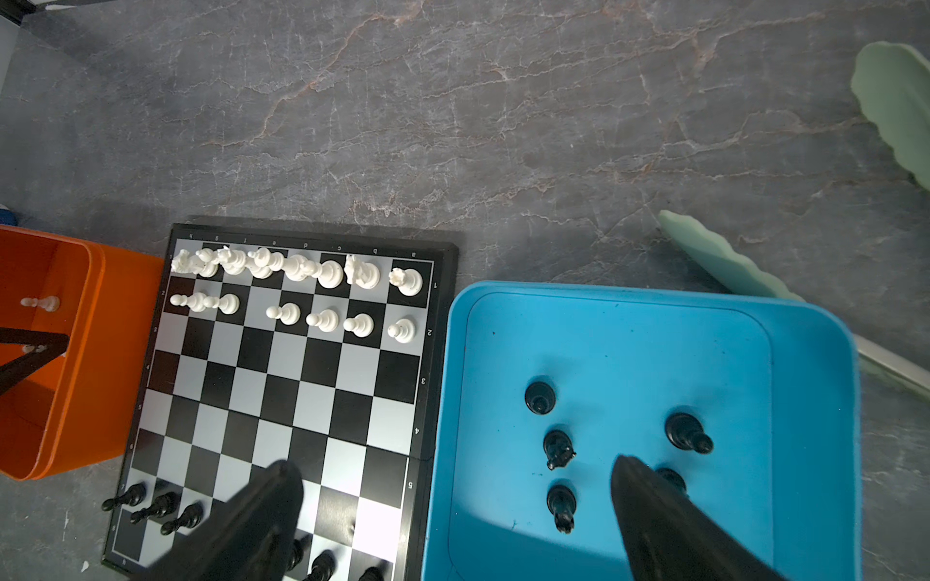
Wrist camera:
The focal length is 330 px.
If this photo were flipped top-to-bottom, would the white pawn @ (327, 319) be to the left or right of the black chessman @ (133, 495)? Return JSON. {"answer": "right"}
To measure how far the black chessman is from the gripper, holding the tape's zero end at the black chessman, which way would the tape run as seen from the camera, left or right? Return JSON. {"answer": "right"}
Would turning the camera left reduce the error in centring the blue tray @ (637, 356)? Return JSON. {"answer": "no"}
